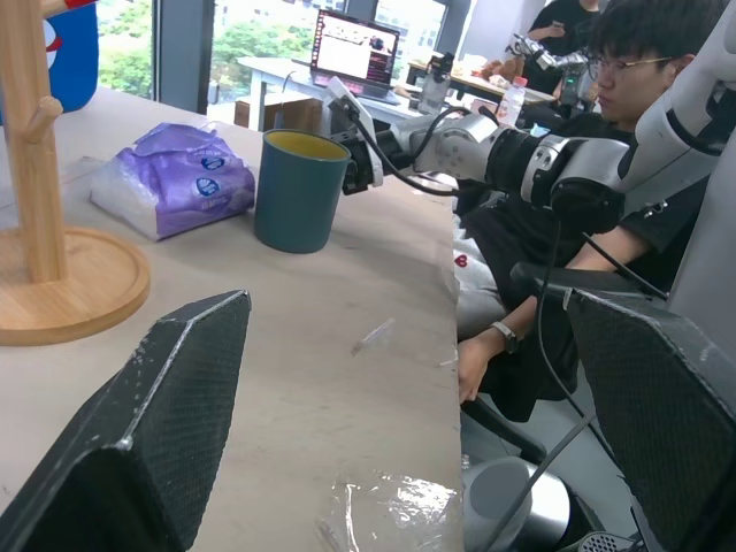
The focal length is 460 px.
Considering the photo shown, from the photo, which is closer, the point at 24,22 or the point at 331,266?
the point at 24,22

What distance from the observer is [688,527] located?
6.5 centimetres

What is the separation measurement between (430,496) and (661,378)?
191 millimetres

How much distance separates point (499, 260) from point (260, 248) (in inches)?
27.12

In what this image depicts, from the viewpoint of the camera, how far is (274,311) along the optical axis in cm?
33.3

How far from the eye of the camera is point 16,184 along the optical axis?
251mm

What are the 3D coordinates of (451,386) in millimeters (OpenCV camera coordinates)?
(55, 75, 309)

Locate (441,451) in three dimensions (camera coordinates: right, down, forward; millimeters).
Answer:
(41, 100, 259)

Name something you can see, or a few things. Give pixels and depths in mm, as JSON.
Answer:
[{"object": "person", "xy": [599, 69], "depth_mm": 840}]

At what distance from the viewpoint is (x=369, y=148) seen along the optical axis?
17.50 inches

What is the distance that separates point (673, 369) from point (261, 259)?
13.91 inches

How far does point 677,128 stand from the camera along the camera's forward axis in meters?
0.306

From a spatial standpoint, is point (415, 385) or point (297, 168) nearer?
point (415, 385)

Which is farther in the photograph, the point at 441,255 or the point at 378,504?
the point at 441,255

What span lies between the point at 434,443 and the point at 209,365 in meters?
0.213

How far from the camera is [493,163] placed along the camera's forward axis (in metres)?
0.428

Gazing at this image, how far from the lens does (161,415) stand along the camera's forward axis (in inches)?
2.42

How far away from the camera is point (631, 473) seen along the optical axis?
0.255ft
